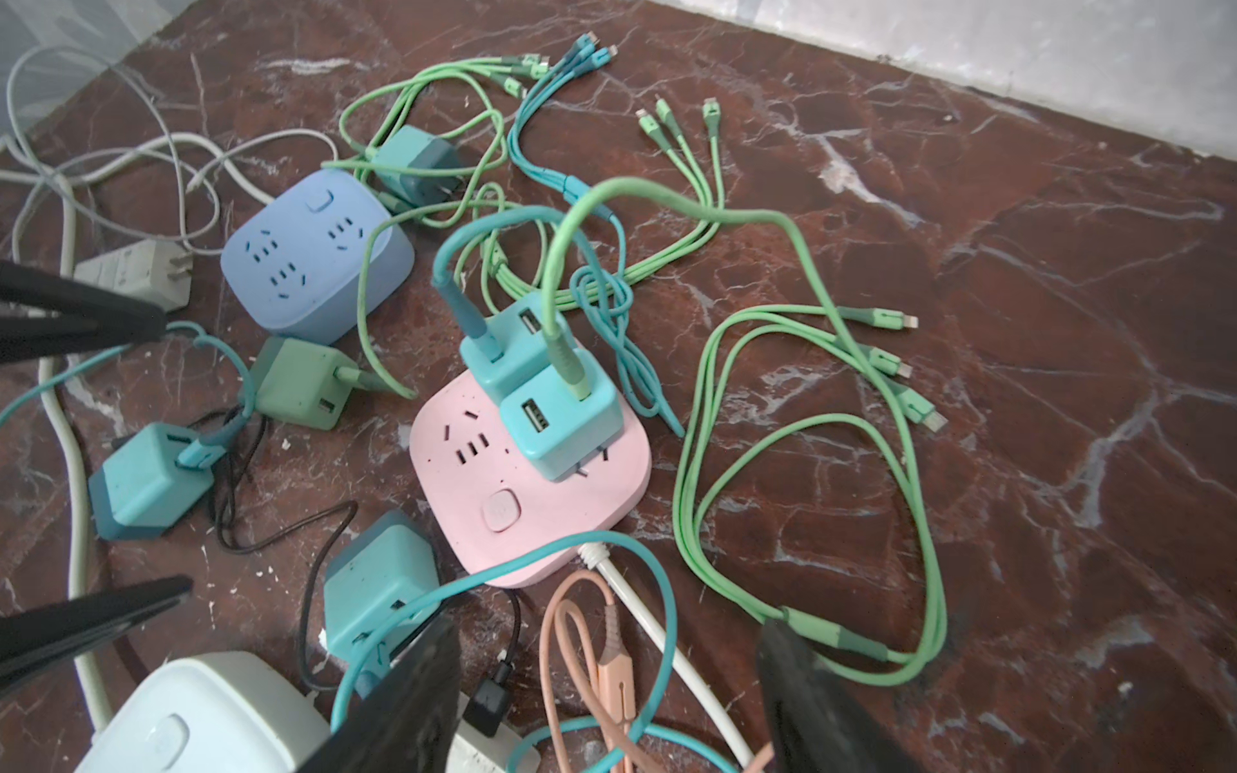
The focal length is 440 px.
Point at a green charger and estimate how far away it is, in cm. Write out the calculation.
Position in the image: (306, 377)
Endpoints: (308, 426), (327, 347)
Span in the image = sqrt((327 - 308)**2 + (426 - 347)**2) = 81 px
True span ~ 4.2 cm
Distance from the camera = focal length * true span / span in the image = 440 * 4.2 / 81 = 22.8 cm
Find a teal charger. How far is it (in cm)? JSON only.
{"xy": [380, 572], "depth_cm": 18.1}
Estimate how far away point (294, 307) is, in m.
0.253
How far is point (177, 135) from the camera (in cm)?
37.1
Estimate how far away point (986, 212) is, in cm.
24.8
